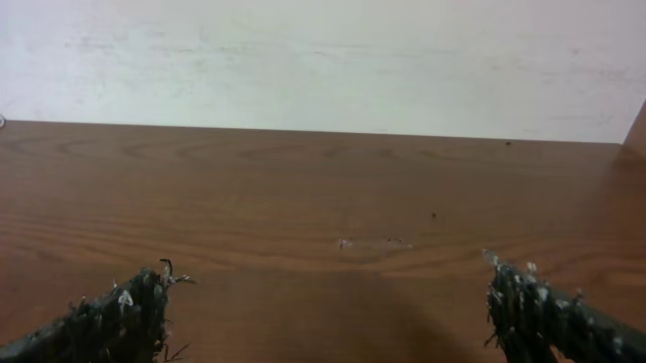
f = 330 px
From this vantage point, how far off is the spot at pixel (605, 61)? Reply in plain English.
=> From the lens, the spot at pixel (605, 61) is about 0.539 metres away.
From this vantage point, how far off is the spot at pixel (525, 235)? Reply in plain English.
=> From the lens, the spot at pixel (525, 235) is about 0.381 metres away.
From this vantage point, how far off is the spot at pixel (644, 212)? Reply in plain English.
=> From the lens, the spot at pixel (644, 212) is about 0.429 metres away.
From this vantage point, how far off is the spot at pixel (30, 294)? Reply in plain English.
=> From the lens, the spot at pixel (30, 294) is about 0.288 metres away.
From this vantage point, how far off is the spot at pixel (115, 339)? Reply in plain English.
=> From the lens, the spot at pixel (115, 339) is about 0.077 metres away.
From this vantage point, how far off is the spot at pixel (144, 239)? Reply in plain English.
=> From the lens, the spot at pixel (144, 239) is about 0.353 metres away.
